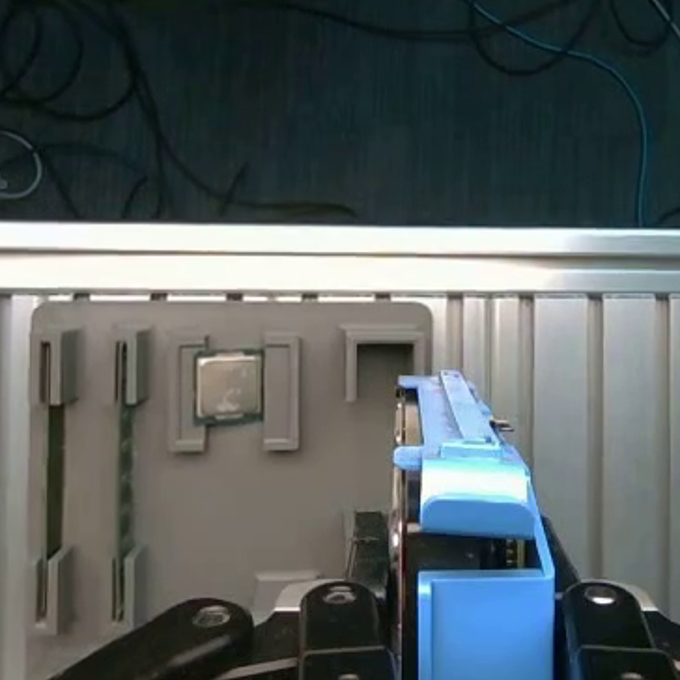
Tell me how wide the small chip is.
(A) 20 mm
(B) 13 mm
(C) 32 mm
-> (C) 32 mm
